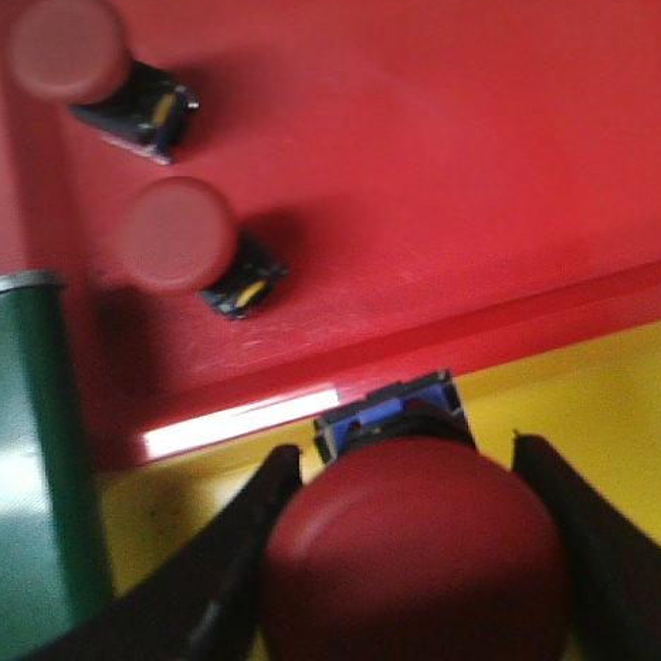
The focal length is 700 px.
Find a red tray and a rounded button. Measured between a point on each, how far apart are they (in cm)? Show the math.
Red tray: pixel (490, 172), depth ~ 29.7 cm
Rounded button: pixel (68, 43), depth ~ 23.0 cm
Gap in the image plane ~ 14.9 cm
Depth gap = 29.7 - 23.0 = 6.7 cm
Straight-line distance = sqrt(gap in the image plane**2 + depth gap**2) = sqrt(14.9**2 + 6.7**2) = 16.3 cm
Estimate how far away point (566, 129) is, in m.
0.299
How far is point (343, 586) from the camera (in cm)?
8.1
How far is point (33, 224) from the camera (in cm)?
26.5
